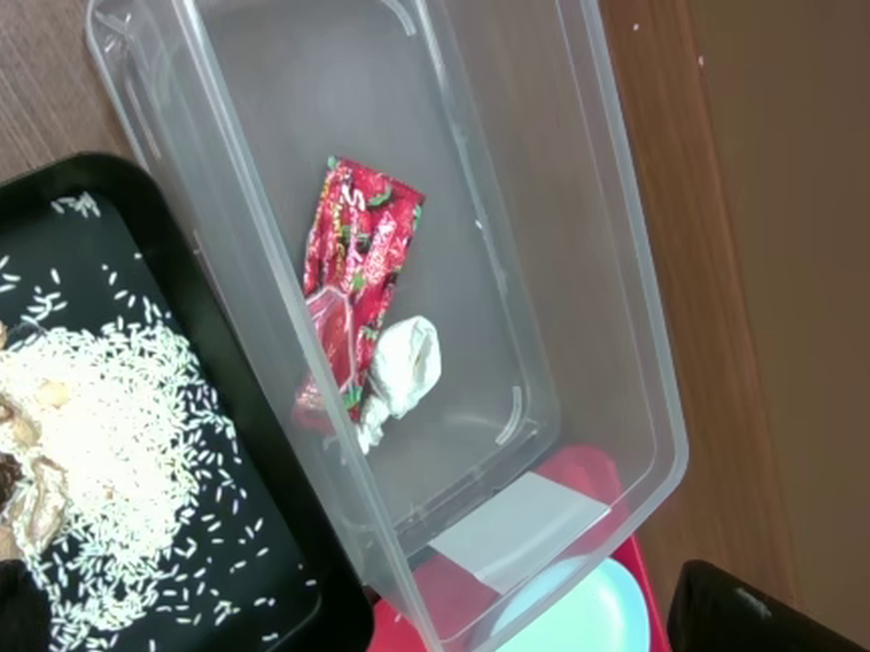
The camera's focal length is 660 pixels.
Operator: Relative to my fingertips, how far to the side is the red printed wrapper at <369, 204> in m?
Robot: right: 0.005 meters
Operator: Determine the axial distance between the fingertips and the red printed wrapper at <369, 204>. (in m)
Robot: 0.264 meters
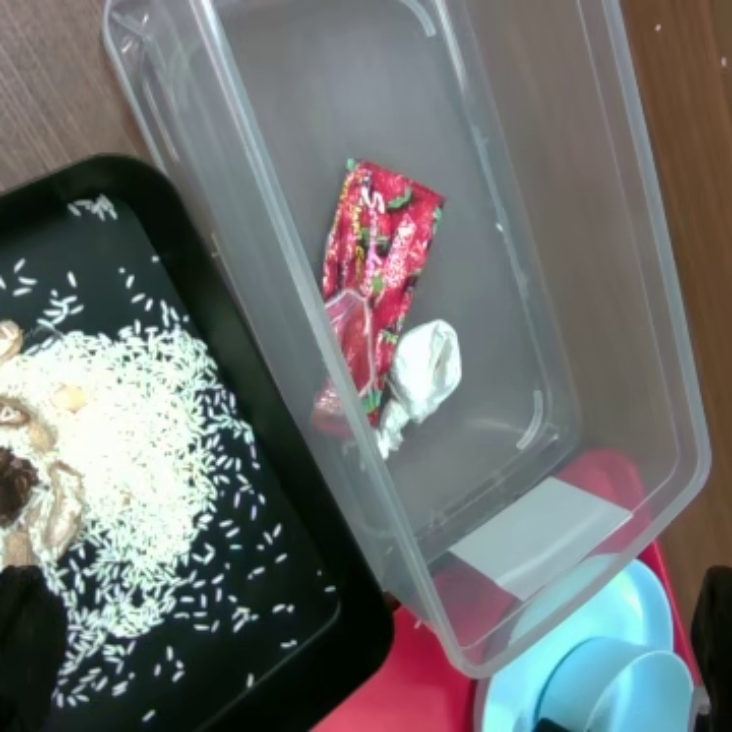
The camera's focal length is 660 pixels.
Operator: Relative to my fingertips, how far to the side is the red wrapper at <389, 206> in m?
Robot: right: 0.005 meters
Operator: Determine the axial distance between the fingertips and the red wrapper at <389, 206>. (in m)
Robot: 0.264 meters
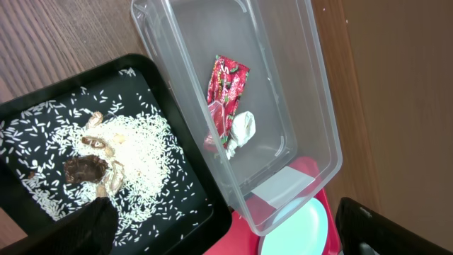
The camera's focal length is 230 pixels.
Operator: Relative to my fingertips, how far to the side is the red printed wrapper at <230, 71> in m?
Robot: right: 0.005 meters
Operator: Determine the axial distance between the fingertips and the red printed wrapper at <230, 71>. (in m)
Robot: 0.264 meters
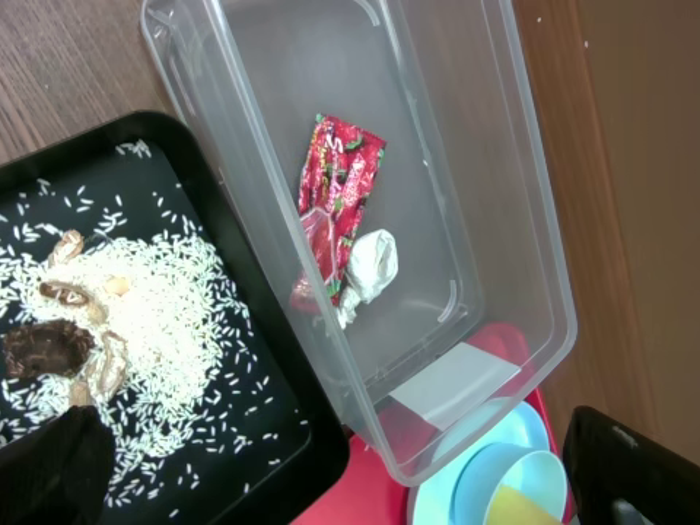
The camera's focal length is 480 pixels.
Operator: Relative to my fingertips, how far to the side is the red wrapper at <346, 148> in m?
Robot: right: 0.005 meters
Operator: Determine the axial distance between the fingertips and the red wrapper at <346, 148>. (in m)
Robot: 0.264 meters
